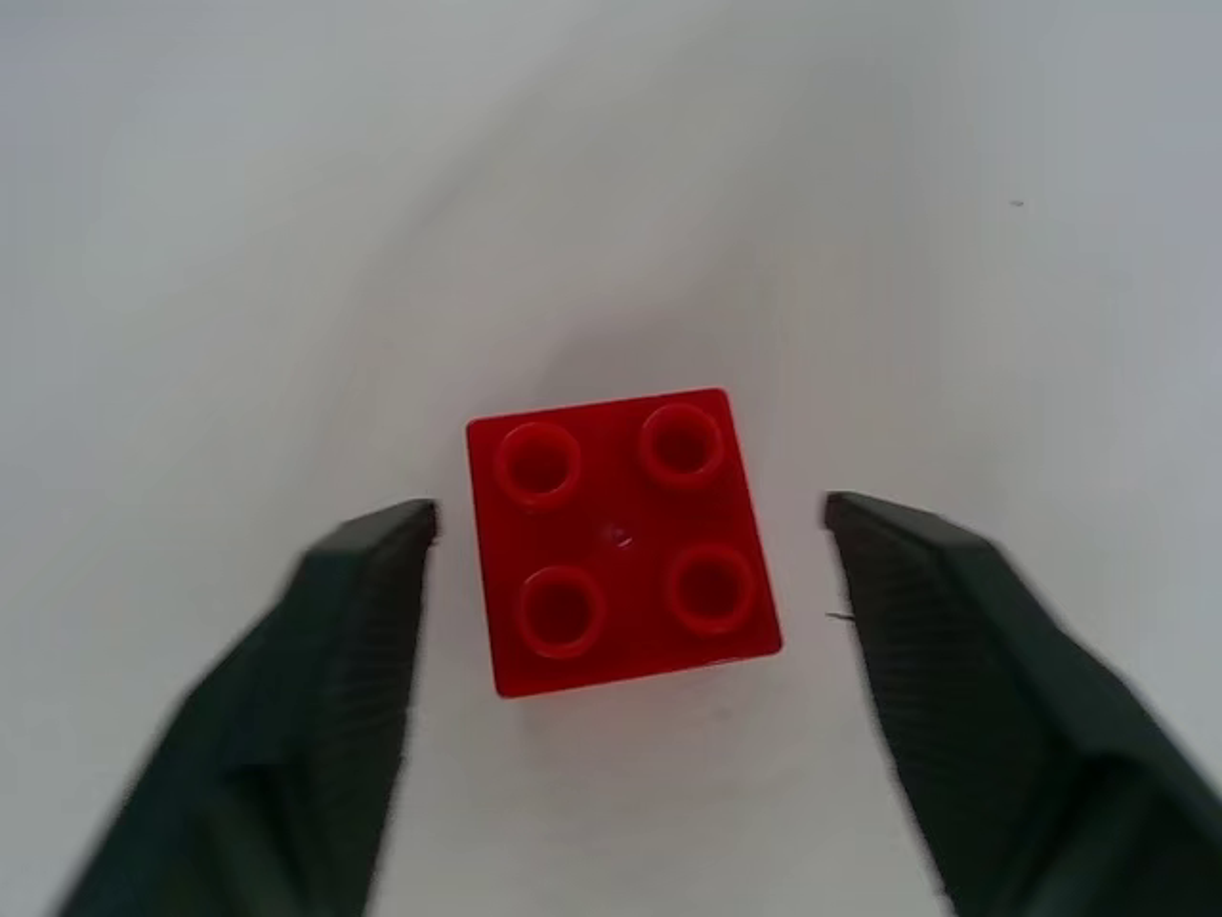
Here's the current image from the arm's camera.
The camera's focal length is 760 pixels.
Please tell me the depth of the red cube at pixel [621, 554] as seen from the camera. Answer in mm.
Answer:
roughly 96 mm
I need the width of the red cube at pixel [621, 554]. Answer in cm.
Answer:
roughly 3.5 cm
